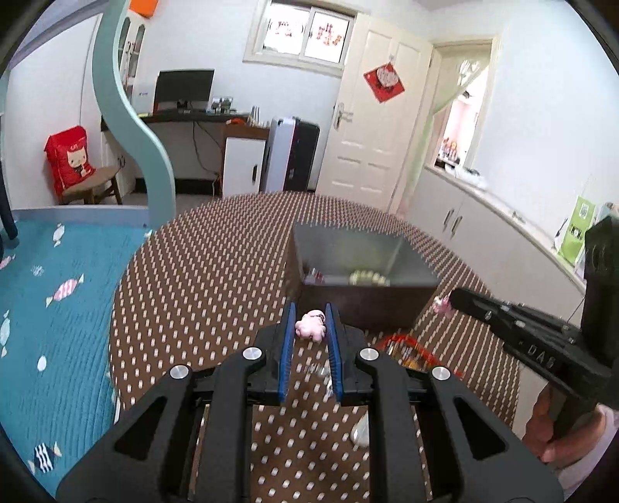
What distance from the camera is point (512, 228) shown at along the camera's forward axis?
2.305 feet

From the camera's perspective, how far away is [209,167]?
2.030 meters

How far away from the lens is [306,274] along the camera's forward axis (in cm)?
28.9

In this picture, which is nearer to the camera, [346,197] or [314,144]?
[314,144]

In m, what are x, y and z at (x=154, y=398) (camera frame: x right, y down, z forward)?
(-0.044, 0.043, 0.047)

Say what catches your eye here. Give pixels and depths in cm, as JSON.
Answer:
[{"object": "blurry pink charm", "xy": [310, 328], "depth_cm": 12.2}]

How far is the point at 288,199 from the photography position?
0.485 m

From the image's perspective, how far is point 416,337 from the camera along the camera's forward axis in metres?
0.238

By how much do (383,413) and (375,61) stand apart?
7.939 ft

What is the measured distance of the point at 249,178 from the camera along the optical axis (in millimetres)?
1574

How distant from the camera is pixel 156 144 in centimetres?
56.8

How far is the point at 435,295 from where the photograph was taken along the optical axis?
310 millimetres

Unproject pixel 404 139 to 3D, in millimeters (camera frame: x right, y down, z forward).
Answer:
(959, -1113, 2089)

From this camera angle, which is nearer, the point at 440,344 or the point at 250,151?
the point at 440,344

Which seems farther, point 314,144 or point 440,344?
point 314,144

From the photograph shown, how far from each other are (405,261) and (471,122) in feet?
16.334

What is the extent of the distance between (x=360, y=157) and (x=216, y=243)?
213.4 cm

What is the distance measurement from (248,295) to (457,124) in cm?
504.0
